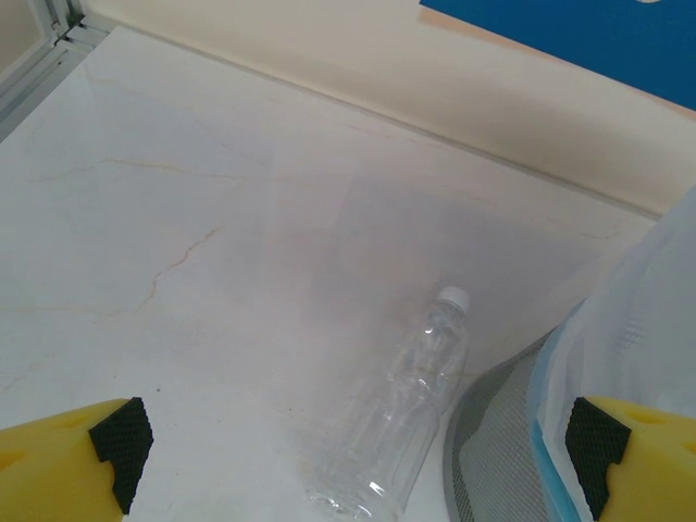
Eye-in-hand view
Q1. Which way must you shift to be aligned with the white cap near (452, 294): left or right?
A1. Right

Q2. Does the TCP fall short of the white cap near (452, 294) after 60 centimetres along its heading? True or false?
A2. False

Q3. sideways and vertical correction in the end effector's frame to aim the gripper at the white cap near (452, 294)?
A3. Right 8.9 centimetres / down 11.8 centimetres

